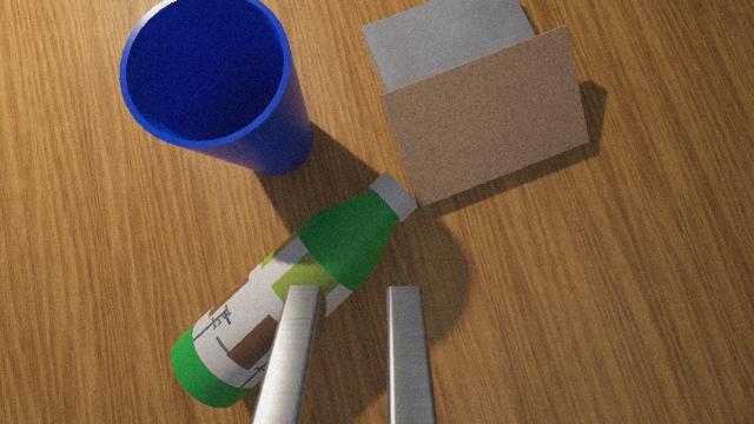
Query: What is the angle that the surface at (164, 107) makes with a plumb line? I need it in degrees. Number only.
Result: 7
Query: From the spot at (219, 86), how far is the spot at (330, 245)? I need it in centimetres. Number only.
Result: 11.9
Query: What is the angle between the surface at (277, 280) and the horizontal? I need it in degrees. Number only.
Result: 16
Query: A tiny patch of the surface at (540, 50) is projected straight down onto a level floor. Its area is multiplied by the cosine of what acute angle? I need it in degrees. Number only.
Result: 21
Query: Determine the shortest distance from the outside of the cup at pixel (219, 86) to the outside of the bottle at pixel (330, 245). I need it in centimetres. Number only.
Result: 3.7
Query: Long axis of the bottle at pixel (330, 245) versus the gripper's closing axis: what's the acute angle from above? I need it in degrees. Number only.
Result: 43
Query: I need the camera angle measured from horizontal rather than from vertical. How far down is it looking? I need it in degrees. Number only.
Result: 83
